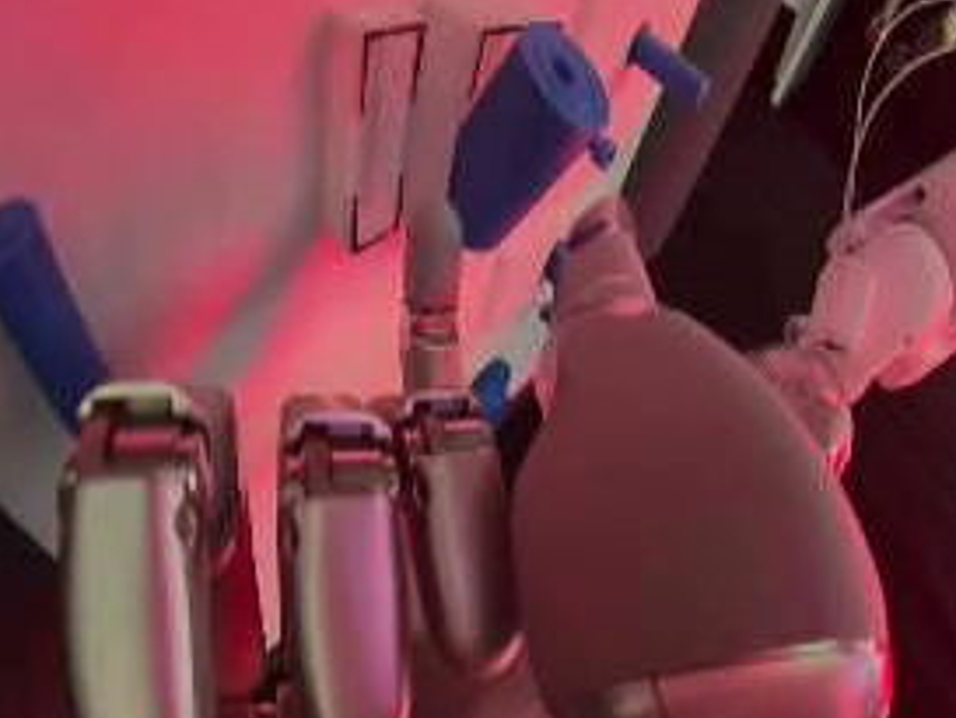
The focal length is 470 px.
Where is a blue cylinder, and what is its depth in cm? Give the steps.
Position in the image: (544, 106)
Edges: (476, 103), (555, 178)
Size in the image = √((555 − 476)² + (178 − 103)²) = 109 px
True size ≈ 2.9 cm
Depth = focal length × true size / size in the image = 470 × 2.9 / 109 = 12.5 cm
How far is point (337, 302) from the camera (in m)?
0.16
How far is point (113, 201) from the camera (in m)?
0.08
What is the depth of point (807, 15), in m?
1.23
